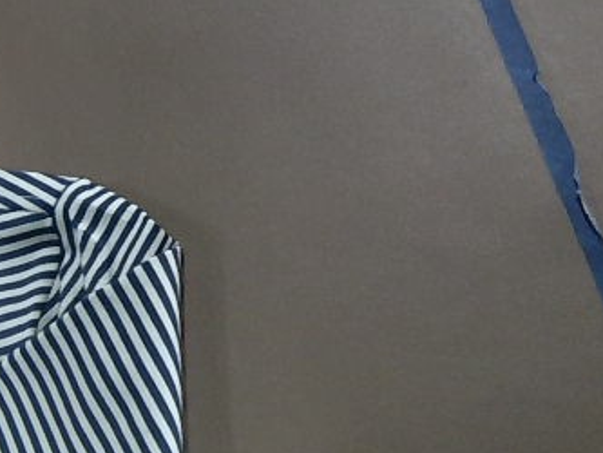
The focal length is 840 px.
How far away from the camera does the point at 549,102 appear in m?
0.293

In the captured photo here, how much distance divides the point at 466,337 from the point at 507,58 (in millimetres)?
101

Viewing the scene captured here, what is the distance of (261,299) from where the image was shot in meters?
0.305

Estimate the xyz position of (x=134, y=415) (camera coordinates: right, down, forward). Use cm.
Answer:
(-5.9, 6.7, 29.7)

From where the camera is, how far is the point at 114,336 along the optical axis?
0.999ft

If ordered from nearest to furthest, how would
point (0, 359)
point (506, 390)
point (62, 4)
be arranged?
point (506, 390) < point (0, 359) < point (62, 4)

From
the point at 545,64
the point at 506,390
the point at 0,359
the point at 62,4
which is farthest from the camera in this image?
the point at 62,4

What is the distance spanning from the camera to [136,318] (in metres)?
0.305

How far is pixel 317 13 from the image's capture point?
1.063ft

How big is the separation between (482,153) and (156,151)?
12.6 centimetres

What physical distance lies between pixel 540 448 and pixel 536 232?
0.071 metres

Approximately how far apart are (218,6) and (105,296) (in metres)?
0.124

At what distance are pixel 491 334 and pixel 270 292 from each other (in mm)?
80

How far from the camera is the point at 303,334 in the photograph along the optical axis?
0.977ft

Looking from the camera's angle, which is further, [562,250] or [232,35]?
[232,35]

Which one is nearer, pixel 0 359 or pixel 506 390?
pixel 506 390

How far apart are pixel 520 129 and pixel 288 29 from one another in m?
0.098

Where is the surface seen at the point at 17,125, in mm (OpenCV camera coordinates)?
(-119, -42, 349)

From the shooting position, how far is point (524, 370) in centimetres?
27.5

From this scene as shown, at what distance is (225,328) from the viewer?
30.7 centimetres

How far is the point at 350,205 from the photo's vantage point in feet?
0.995

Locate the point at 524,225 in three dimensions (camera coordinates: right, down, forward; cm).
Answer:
(7.6, 0.0, 28.6)
